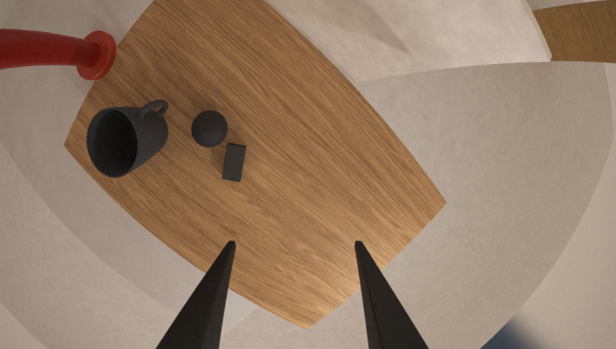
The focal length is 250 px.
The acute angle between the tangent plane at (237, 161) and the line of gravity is 90 degrees.
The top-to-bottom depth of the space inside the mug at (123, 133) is 11.3 centimetres.
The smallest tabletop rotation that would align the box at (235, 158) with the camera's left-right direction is 77 degrees.
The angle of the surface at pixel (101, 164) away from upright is 1 degree.
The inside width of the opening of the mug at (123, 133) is 8.6 centimetres.
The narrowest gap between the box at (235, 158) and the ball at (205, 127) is 0.9 centimetres.
